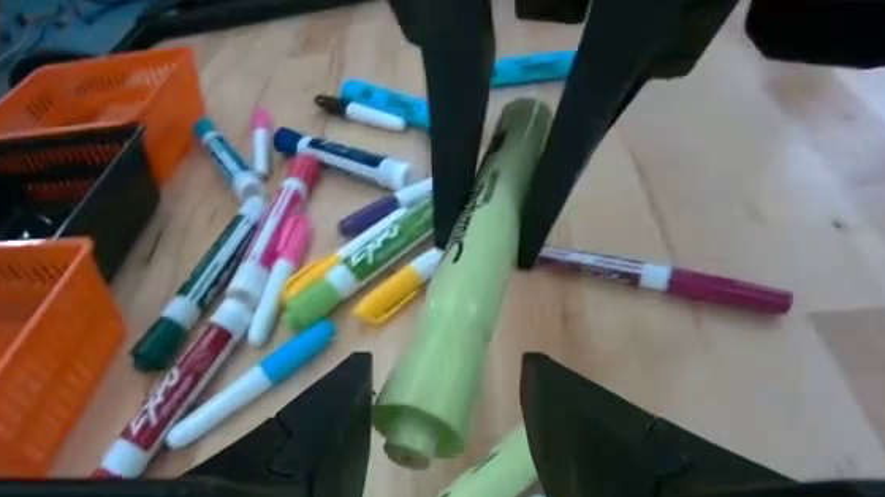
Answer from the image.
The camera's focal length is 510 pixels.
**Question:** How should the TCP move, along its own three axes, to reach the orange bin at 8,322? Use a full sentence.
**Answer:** Measured from the fingertips in gripper coordinates, the orange bin at 8,322 lies 24.4cm to the left, 6.5cm down and 17.8cm forward.

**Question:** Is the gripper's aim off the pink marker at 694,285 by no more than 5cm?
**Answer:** nope

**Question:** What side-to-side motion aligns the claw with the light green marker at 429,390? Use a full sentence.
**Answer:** In the left-right direction, the light green marker at 429,390 is displaced from the claw by 0.5cm to the left.

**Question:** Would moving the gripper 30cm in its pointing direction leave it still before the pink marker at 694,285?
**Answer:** nope

